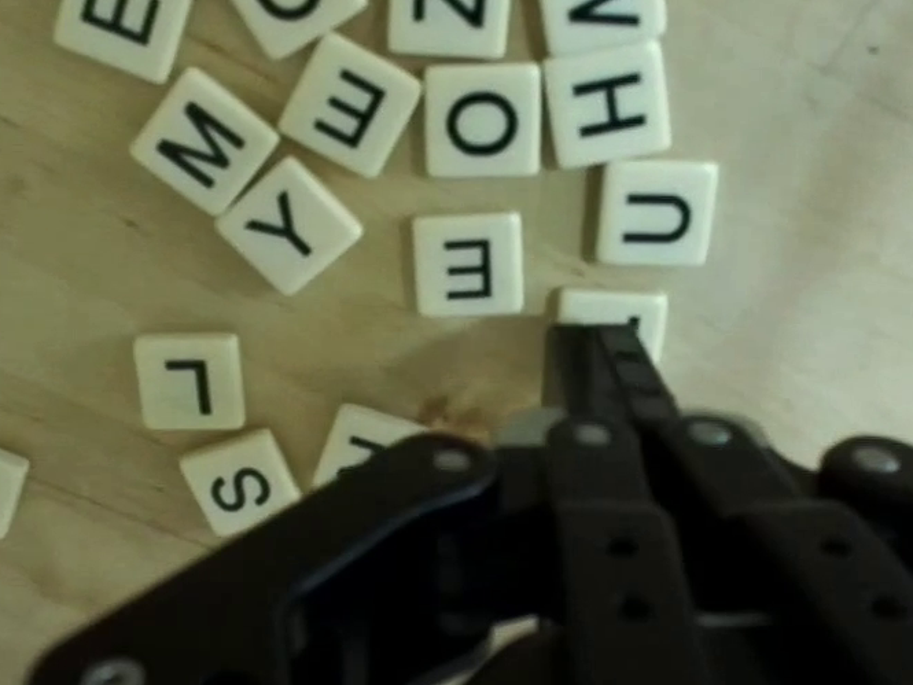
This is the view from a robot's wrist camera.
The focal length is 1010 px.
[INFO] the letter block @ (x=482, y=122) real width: 1.9 centimeters.
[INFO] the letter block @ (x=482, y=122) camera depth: 16.5 centimeters.
